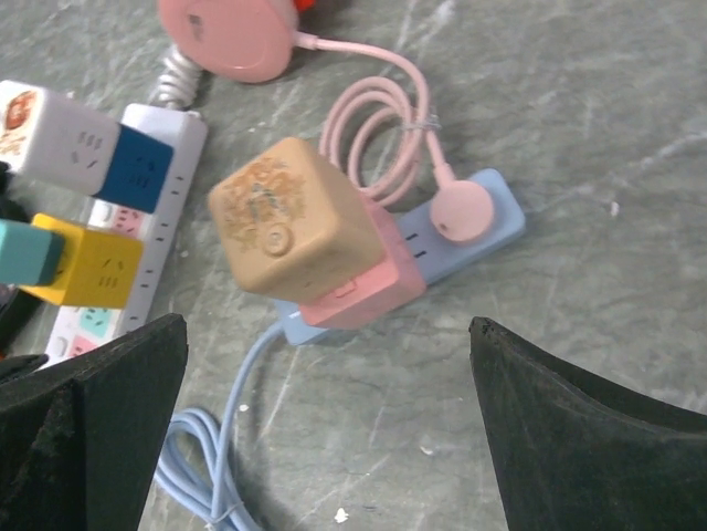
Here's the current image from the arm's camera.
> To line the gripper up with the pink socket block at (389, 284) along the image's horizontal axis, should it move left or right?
Right
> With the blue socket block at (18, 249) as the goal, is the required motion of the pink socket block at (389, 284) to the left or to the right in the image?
Left
